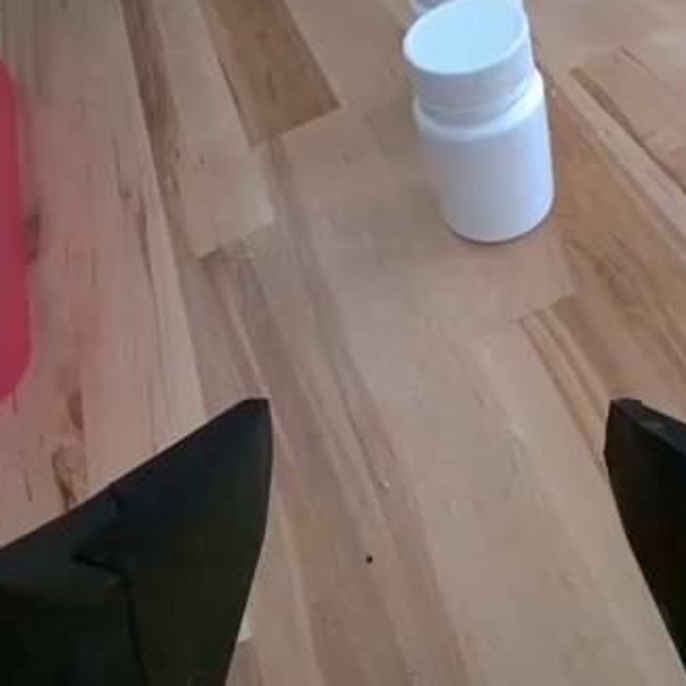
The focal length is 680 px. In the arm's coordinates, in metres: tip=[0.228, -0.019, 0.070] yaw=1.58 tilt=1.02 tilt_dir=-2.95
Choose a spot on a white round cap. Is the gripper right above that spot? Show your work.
White round cap: at (468, 43)
Where the gripper would land: (516, 562)
Gap right in the picture ≈ 0.011 m (measured in the arm's xy plane; from this camera angle, the point appears left of the landing spot)
Gap up in the picture ≈ 0.116 m
Picture right, in the arm's axes = (cos(yaw), sin(yaw)) = (cos(1.58), sin(1.58)) = (-0.009, 1.000)
Picture up, in the arm's axes = (-sin(yaw), cos(yaw)) = (-1.000, -0.009)
Move = gap right · picture right + gap up · picture up = 0.011 · (-0.009, 1.000) + 0.116 · (-1.000, -0.009) = (-0.116, 0.010) m
Target = tip + move = (0.228, -0.019) + (-0.116, 0.010) = (0.112, -0.009) m
Length of the move = √((-0.116)² + 0.010²) = 0.116 m
Lined up (within 0.02 m)? 0.116 ≥ 0.02, so no
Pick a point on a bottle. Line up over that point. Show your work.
Bottle: at (478, 83)
Where the gripper would land: (516, 562)
Gap right in the picture ≈ 0.012 m (measured in the arm's xy plane; from this camera angle, the point appears left of the landing spot)
Gap up in the picture ≈ 0.103 m
Picture right, in the arm's axes = (cos(yaw), sin(yaw)) = (cos(1.58), sin(1.58)) = (-0.009, 1.000)
Picture up, in the arm's axes = (-sin(yaw), cos(yaw)) = (-1.000, -0.009)
Move = gap right · picture right + gap up · picture up = 0.012 · (-0.009, 1.000) + 0.103 · (-1.000, -0.009) = (-0.103, 0.011) m
Target = tip + move = (0.228, -0.019) + (-0.103, 0.011) = (0.125, -0.008) m
Length of the move = √((-0.103)² + 0.011²) = 0.104 m
Lined up before the move (within 0.02 m)? 0.104 ≥ 0.02, so no
